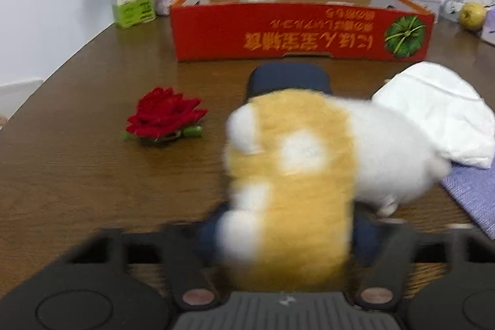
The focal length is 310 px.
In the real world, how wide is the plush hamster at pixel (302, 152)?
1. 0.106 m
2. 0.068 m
2

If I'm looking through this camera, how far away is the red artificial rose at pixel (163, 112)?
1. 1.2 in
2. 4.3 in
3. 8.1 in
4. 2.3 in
3

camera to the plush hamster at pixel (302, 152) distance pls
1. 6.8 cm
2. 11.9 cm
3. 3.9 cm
2

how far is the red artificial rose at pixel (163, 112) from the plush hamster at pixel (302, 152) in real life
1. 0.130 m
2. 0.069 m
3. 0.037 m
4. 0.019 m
1

